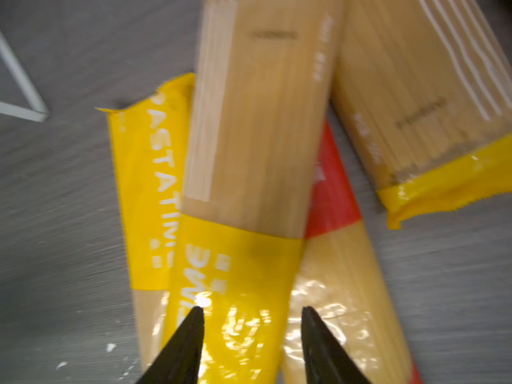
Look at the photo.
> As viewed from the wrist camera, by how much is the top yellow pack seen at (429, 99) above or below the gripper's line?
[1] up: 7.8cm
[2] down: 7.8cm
[1]
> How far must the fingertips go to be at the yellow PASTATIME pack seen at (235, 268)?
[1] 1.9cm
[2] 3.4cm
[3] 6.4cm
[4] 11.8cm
[2]
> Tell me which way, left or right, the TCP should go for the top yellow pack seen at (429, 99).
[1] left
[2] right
[2]
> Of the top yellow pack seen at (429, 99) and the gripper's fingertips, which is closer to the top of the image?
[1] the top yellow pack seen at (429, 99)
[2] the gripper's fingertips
[1]
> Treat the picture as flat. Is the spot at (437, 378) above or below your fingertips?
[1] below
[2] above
[1]
